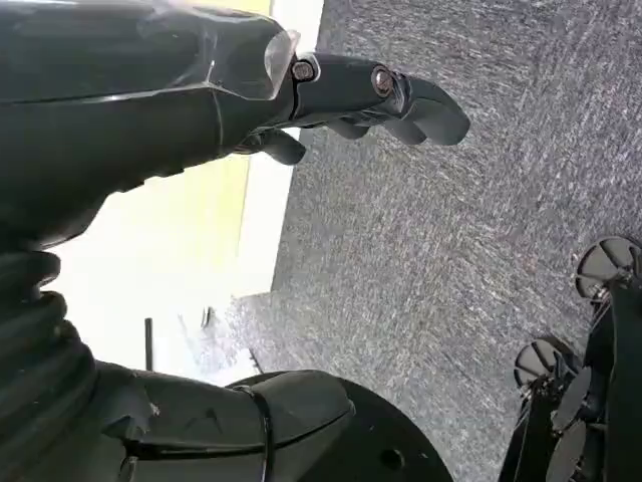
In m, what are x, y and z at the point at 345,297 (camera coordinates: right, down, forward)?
(0.073, 0.163, 1.251)

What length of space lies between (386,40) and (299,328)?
949mm

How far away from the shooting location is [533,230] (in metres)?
0.739

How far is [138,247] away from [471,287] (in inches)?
40.39

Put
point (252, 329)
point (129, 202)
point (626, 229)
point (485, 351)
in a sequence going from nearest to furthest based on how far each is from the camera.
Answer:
point (626, 229)
point (485, 351)
point (129, 202)
point (252, 329)

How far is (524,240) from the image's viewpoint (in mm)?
757

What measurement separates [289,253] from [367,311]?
41.7 centimetres

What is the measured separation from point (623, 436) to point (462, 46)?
72.1cm

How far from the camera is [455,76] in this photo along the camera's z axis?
2.723ft

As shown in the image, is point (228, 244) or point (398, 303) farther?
point (228, 244)

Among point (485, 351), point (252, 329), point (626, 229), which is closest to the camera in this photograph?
point (626, 229)

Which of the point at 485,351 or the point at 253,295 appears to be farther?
the point at 253,295

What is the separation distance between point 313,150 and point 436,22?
527 mm

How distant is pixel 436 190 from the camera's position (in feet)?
2.982

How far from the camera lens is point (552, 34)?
26.15 inches

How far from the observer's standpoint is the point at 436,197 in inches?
35.91

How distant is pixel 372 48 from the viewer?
39.80 inches

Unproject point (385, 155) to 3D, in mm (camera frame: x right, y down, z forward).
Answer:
(155, -203, 1026)

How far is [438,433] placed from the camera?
101.7 cm

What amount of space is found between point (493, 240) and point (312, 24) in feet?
2.719

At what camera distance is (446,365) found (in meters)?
0.962

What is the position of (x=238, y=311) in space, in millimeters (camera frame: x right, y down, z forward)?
(-360, 312, 1947)

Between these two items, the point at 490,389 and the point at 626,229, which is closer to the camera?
the point at 626,229
